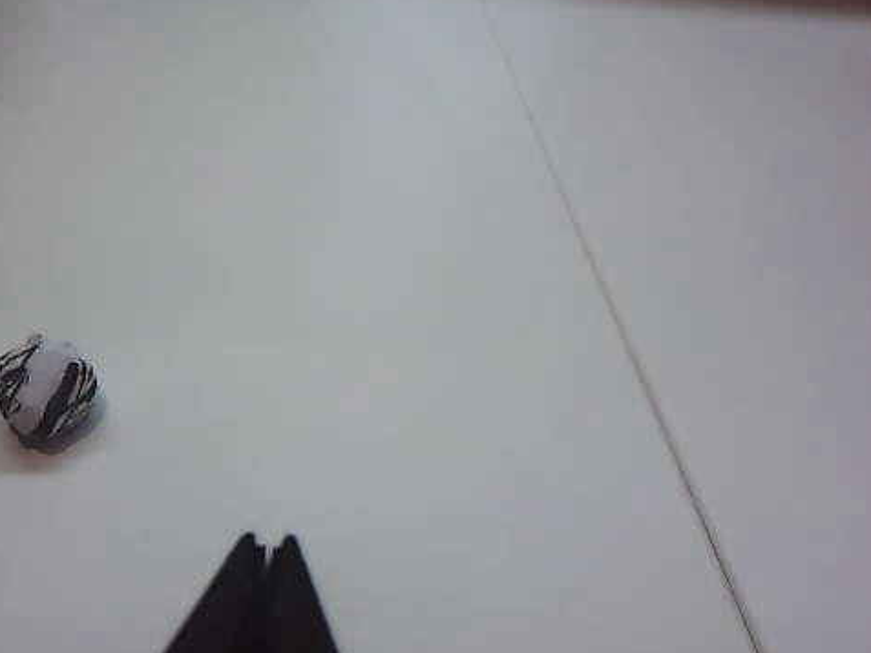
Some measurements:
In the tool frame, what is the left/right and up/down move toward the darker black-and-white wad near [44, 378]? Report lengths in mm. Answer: 81 millimetres left and 75 millimetres down
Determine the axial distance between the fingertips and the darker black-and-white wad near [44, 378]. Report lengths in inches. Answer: 4.8 inches
